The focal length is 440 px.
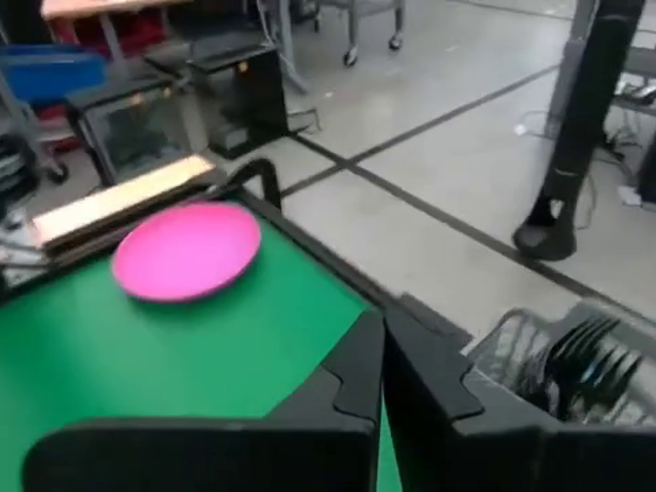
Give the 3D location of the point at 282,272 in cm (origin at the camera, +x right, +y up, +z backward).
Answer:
(-6.1, -3.6, -59.4)

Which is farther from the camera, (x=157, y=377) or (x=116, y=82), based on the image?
(x=116, y=82)

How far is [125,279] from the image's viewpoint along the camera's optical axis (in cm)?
57.1

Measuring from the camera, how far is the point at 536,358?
12.06 inches

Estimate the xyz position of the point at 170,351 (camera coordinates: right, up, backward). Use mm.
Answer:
(-180, -121, -507)

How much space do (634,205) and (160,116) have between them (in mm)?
2368

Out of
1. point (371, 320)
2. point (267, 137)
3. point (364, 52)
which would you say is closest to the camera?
point (371, 320)

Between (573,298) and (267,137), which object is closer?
(573,298)

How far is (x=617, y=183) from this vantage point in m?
2.122

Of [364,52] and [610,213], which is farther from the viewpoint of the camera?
[364,52]

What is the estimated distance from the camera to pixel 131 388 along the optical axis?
1.549 feet

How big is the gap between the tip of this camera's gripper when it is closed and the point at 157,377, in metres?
0.439

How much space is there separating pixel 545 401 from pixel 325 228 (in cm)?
176.4

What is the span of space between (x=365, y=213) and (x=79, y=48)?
220.5 cm

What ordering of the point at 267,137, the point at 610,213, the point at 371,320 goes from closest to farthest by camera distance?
1. the point at 371,320
2. the point at 610,213
3. the point at 267,137

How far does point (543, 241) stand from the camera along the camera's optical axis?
1.750 meters

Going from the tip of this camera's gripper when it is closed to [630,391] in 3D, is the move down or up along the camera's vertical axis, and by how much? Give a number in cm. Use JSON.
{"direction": "down", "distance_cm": 6.9}

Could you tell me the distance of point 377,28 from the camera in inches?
171.93

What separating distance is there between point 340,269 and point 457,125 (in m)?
2.428

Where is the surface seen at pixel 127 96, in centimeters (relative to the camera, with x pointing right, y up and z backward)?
(-98.3, 73.4, -218.1)

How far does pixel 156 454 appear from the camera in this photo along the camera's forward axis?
0.114 feet

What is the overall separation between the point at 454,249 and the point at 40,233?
1.531m

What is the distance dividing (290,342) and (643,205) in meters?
2.118

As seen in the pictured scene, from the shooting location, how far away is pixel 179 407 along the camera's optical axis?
17.75 inches

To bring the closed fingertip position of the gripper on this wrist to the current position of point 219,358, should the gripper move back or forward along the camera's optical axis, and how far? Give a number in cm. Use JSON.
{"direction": "forward", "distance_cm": 38.5}

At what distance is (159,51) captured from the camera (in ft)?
11.252

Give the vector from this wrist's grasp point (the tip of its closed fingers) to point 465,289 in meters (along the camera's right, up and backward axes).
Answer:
(0.515, -0.147, -1.576)
